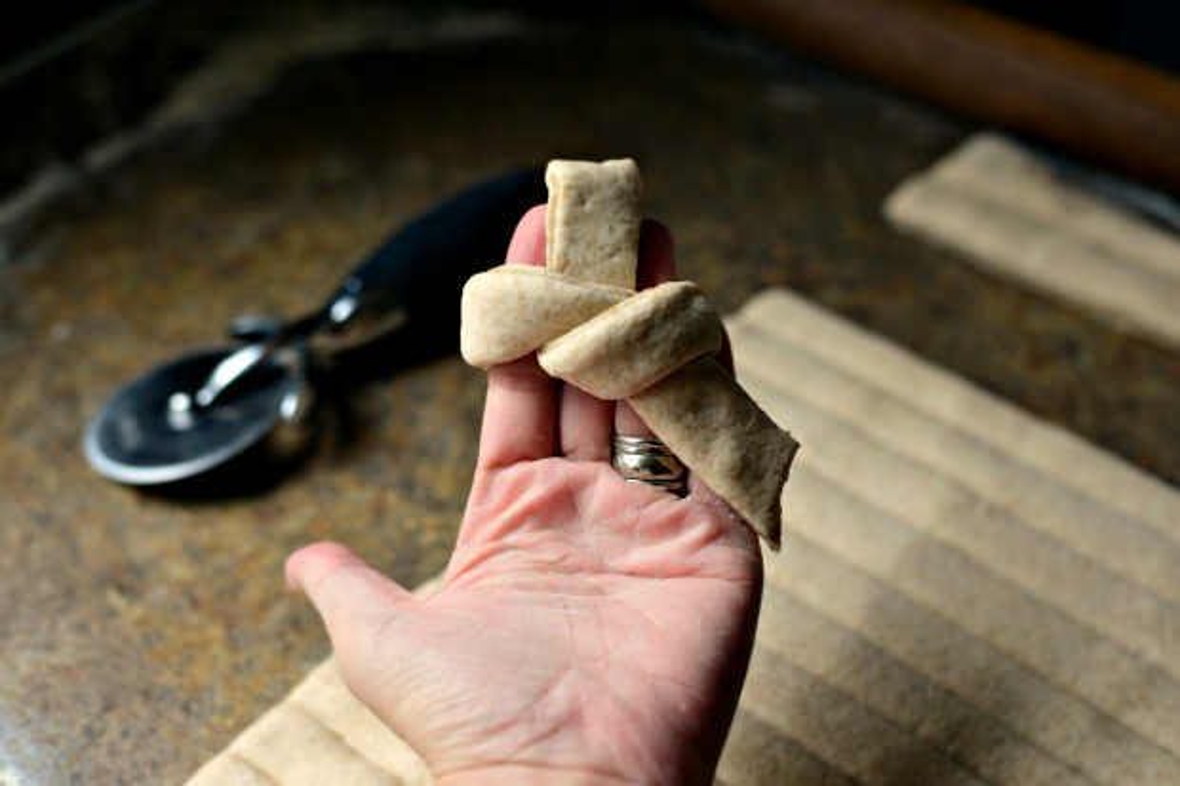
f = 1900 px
Comparing the pizza cutter and the surface at <828, 10>, the more distant object is the surface at <828, 10>.
The distance between the lens and the pizza cutter handle at <429, 267> is 62.9 centimeters.
The actual distance between the pizza cutter at <307, 349> and the silver ring at <648, 463> is close to 17.6 centimeters.
The camera is separated from the silver ring by 49.4 centimeters.
